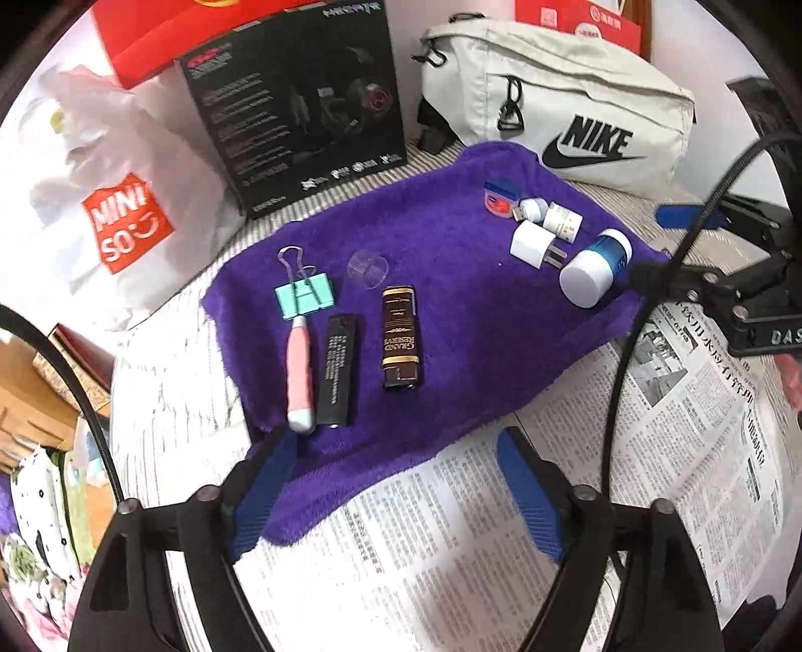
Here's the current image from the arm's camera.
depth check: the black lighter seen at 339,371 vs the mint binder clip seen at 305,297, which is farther mint binder clip
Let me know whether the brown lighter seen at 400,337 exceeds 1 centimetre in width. Yes.
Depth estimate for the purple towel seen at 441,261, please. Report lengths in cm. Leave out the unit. 24.4
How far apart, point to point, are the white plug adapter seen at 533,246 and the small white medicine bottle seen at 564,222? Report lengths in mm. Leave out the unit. 50
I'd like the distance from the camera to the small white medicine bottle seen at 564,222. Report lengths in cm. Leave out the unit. 22.1
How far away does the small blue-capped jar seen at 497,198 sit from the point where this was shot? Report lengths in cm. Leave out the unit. 24.9
